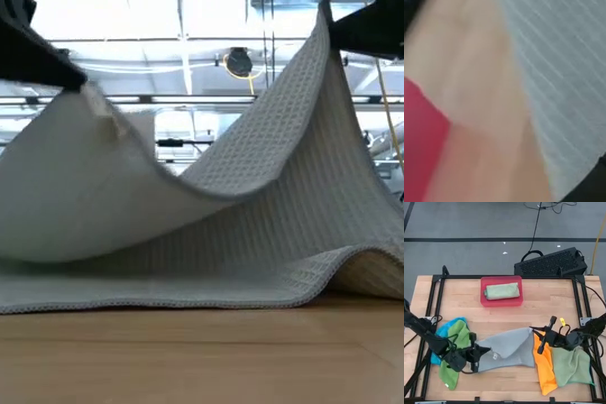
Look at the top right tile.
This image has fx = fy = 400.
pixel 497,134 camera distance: 38.2 cm
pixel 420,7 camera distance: 71.8 cm
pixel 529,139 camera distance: 34.9 cm
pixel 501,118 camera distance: 39.1 cm
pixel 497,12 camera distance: 52.5 cm
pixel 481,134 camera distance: 39.8 cm
